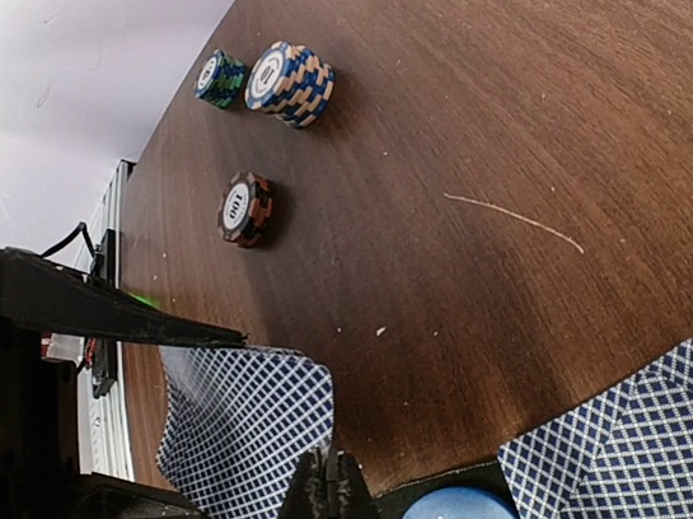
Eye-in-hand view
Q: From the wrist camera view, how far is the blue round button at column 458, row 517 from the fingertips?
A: 1.9 in
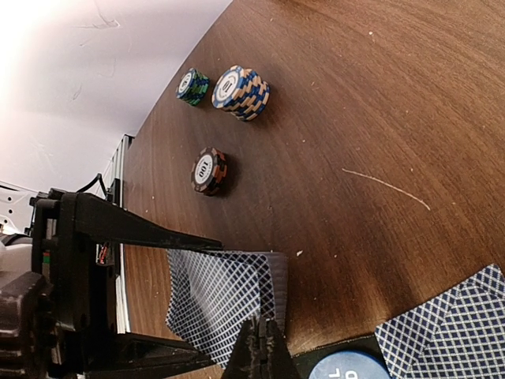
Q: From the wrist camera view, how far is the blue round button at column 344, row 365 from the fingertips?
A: 2.1 in
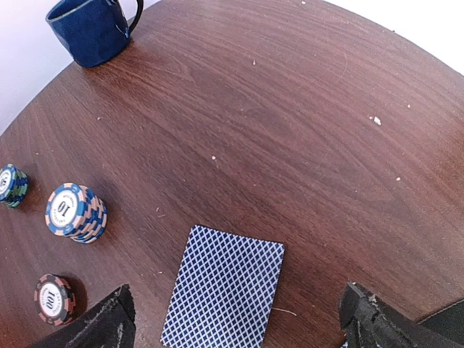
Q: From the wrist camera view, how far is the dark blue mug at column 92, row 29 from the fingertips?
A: 11.4 in
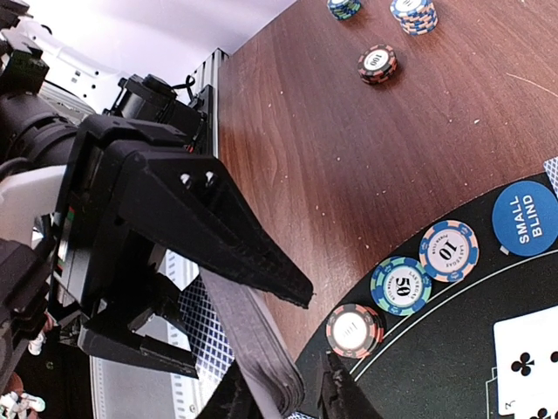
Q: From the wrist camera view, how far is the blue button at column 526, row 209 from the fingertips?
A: 6.7 in
